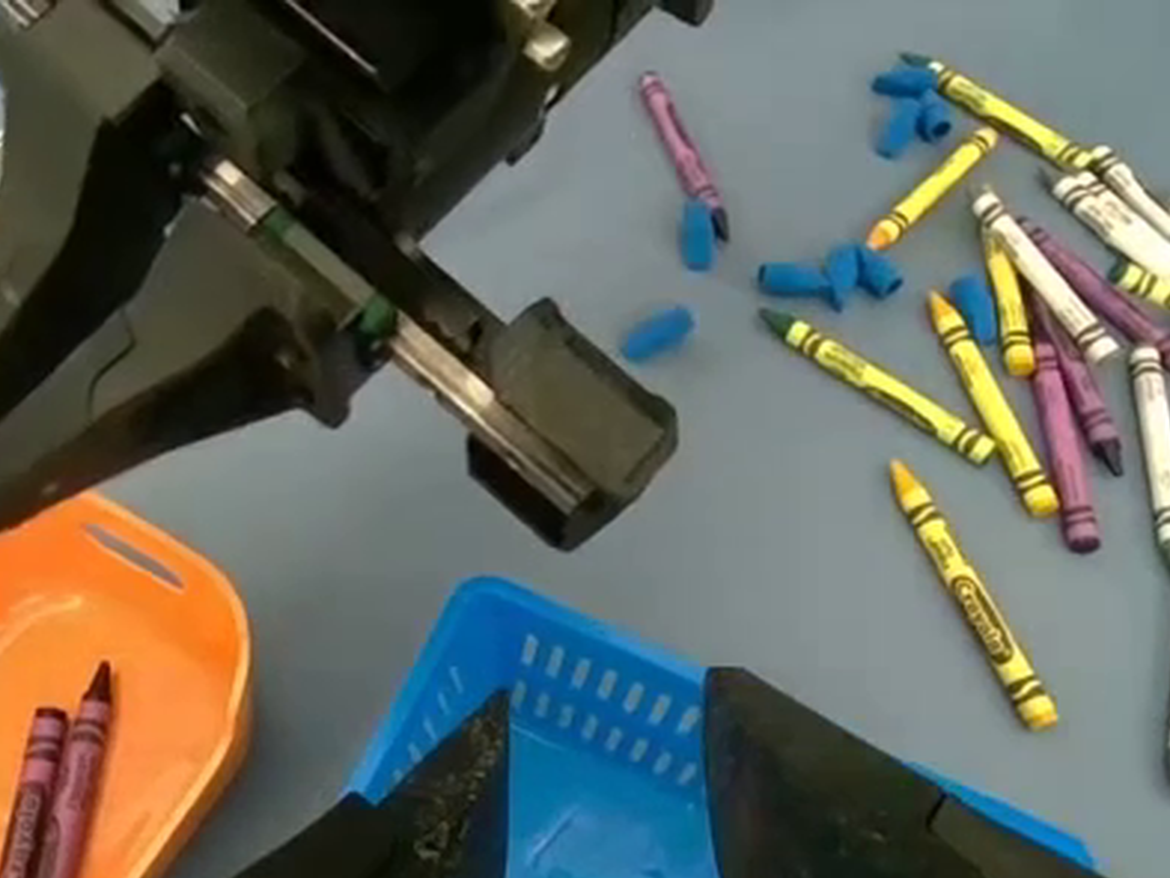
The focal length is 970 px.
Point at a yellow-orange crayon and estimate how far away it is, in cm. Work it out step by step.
Location: (957, 575)
Endpoints: (896, 463), (1046, 727)
Span in pixels = sqrt((1046 - 896)^2 + (727 - 463)^2) = 304 px
Actual span: about 9.1 cm
Distance from the camera = focal length * actual span / span in pixels = 970 * 9.1 / 304 = 29.0 cm
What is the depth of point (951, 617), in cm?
29.2
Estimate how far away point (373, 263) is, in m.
0.166
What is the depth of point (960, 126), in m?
0.396
